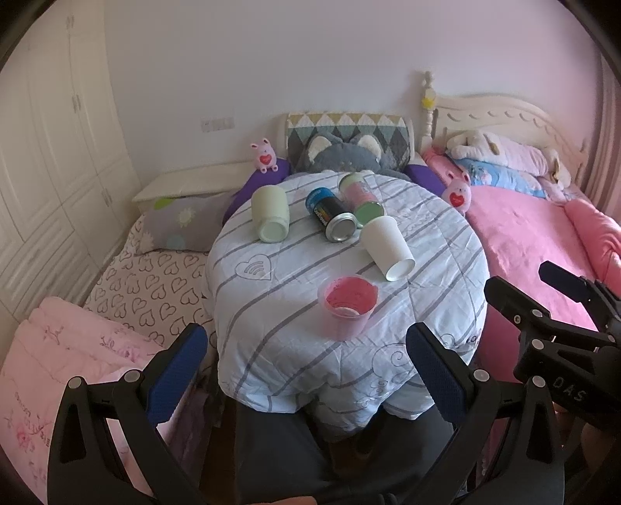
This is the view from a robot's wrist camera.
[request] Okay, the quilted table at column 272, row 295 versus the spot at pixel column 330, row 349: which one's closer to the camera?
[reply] the spot at pixel column 330, row 349
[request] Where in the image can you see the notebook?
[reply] not in frame
